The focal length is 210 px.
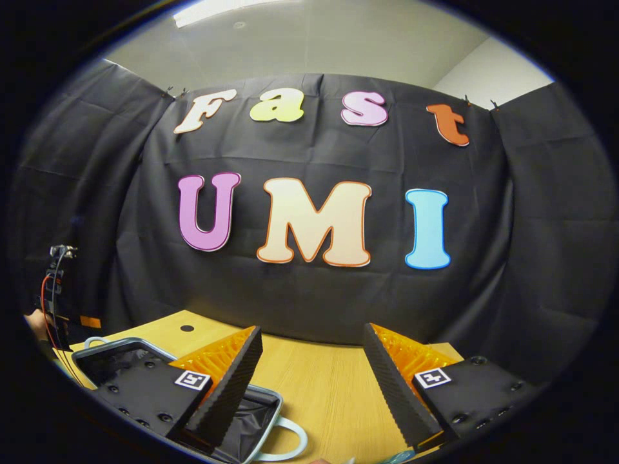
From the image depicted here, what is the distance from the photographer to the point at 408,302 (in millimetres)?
611

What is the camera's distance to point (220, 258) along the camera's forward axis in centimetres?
67.0

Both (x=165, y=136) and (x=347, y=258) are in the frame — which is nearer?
(x=347, y=258)

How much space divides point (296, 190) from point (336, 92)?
57.6 centimetres

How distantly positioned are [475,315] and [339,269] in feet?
2.146

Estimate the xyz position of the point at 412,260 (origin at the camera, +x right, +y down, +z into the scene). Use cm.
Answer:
(34.5, 10.5, 62.6)

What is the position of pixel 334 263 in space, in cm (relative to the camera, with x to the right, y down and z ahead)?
(8.0, 11.4, 65.0)

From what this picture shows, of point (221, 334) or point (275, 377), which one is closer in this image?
point (275, 377)

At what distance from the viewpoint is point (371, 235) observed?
2.138 feet

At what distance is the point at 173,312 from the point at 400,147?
1.210 meters

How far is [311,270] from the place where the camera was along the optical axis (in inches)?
25.71

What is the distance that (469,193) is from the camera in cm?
61.5

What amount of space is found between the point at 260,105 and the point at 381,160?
58.6 cm

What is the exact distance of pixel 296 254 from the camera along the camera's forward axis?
657 mm

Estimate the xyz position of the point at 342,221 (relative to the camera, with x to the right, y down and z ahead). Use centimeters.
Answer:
(10.7, -3.9, 65.8)

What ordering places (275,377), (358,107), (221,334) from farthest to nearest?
1. (358,107)
2. (221,334)
3. (275,377)

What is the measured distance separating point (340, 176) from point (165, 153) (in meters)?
0.809

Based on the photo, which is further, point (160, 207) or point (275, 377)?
point (160, 207)

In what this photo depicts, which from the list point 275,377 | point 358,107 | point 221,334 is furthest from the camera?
point 358,107

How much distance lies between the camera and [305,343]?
63.1cm

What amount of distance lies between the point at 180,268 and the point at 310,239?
1.736ft

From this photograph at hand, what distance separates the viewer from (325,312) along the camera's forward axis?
0.639m

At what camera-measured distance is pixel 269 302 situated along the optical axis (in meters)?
0.658
